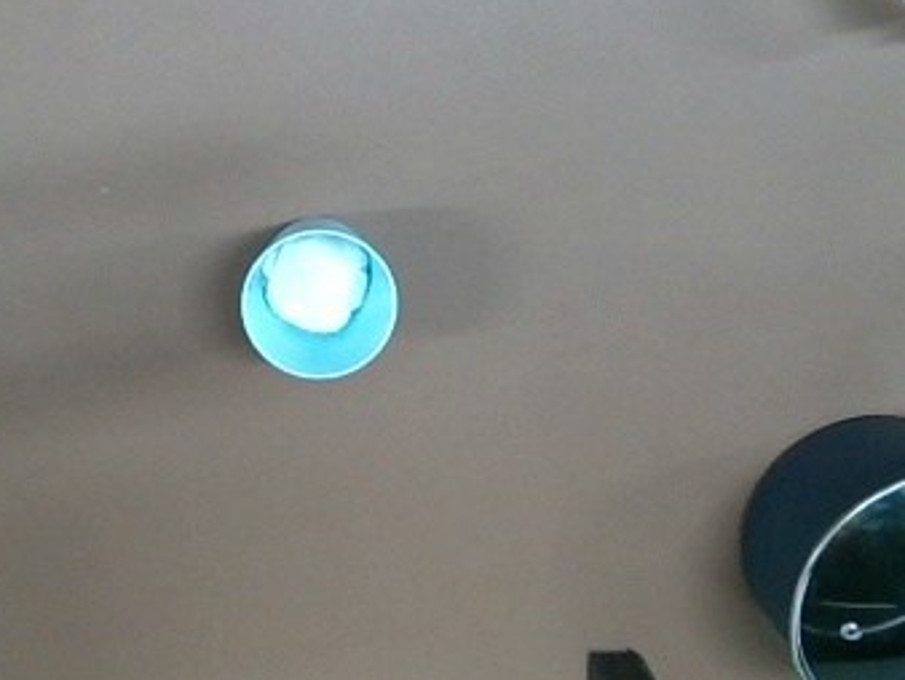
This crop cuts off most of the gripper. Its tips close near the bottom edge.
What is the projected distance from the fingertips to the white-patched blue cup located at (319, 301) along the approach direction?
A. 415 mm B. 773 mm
A. 415 mm

